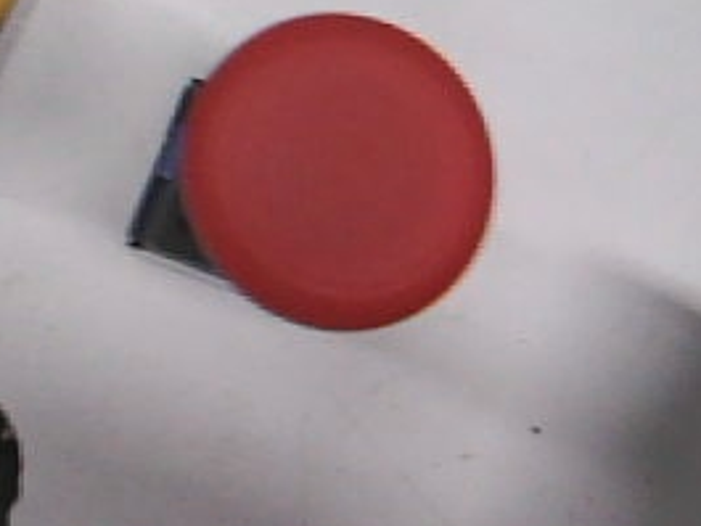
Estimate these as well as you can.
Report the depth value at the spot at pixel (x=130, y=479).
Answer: 8.7 inches.
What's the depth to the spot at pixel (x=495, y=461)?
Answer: 9.3 inches.
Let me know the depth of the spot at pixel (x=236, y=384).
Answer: 8.9 inches.
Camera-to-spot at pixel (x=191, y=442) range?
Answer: 8.8 inches.
